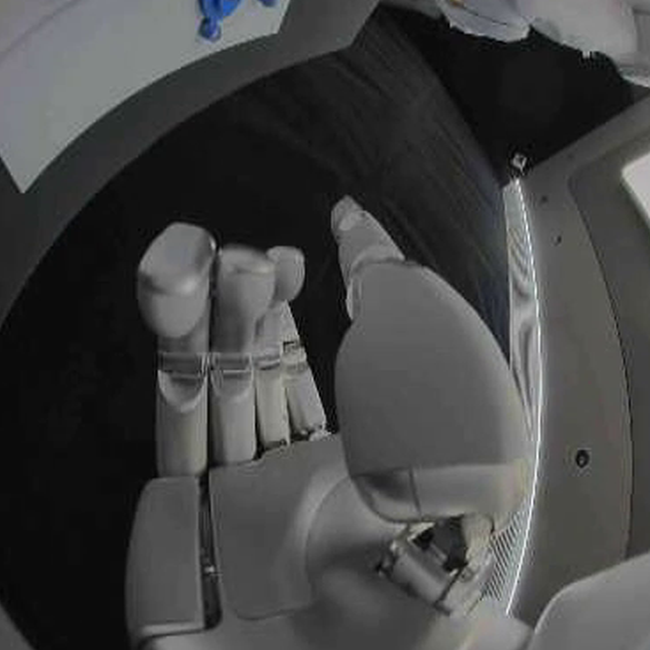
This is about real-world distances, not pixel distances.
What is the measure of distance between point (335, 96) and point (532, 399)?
163.8 cm

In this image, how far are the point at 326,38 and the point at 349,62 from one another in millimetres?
969

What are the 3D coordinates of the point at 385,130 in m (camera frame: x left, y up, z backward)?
(-0.311, 0.802, -1.039)

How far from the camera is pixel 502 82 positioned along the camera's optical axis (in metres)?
1.524

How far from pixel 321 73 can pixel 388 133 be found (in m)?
0.425

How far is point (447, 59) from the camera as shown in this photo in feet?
5.457

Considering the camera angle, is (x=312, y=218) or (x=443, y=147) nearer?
(x=312, y=218)

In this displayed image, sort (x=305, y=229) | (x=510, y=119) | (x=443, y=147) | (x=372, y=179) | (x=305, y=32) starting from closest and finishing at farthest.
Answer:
(x=305, y=32) → (x=305, y=229) → (x=372, y=179) → (x=443, y=147) → (x=510, y=119)

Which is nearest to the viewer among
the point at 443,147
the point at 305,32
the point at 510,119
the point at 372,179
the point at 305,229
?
the point at 305,32

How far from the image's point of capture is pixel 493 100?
1.710 metres

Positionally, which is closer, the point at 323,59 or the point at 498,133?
the point at 323,59

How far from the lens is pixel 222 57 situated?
0.739ft

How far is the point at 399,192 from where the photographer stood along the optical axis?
0.972 meters

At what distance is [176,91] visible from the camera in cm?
20.6

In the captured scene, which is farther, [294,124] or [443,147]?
[443,147]

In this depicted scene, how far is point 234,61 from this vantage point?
251 mm

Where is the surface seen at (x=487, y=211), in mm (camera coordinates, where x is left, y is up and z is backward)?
(-1326, 715, -1570)

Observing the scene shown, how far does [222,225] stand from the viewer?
1.862 feet

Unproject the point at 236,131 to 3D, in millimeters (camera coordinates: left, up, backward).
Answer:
(287, 487, -628)

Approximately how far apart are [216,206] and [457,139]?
6.825 feet

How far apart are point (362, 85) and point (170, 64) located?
4.150 feet

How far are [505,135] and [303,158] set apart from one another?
2651 millimetres

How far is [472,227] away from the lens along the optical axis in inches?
51.44
